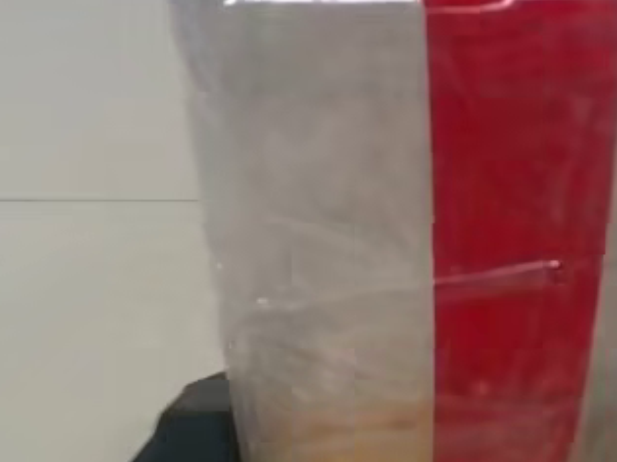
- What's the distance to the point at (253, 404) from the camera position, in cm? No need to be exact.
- 7 centimetres
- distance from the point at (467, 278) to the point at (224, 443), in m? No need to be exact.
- 0.03 metres
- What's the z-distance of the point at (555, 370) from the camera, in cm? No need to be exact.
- 6 centimetres
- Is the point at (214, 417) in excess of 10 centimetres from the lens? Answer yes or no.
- no
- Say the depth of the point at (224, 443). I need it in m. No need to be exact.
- 0.07 metres
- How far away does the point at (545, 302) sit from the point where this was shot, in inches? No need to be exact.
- 2 inches
